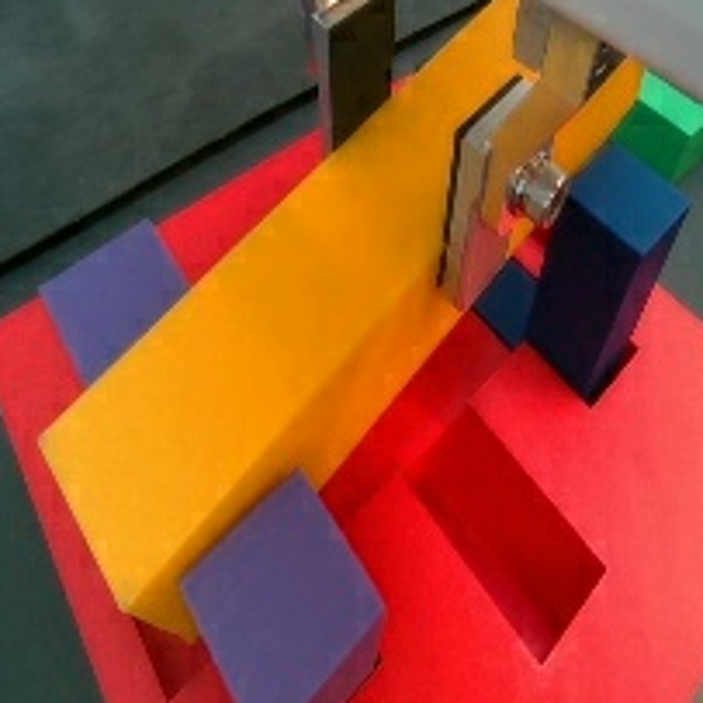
depth reading for the spot at pixel column 597, row 507 (inches): 7.1
depth reading for the spot at pixel column 67, row 174 (inches): 12.3
depth reading for the spot at pixel column 469, row 60 (inches): 6.1
depth reading for the spot at pixel column 199, row 223 (inches): 9.6
